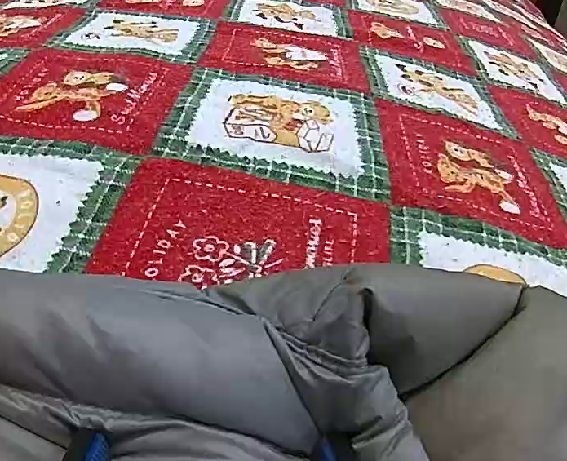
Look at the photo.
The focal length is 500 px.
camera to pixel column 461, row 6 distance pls about 51.0 cm
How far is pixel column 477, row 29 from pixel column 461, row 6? about 9.0 cm
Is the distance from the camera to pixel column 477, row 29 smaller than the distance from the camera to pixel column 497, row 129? no
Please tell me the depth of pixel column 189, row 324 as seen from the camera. about 11.2 cm
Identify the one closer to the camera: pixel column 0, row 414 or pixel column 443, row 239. pixel column 0, row 414
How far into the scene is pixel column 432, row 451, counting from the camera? about 10.4 cm
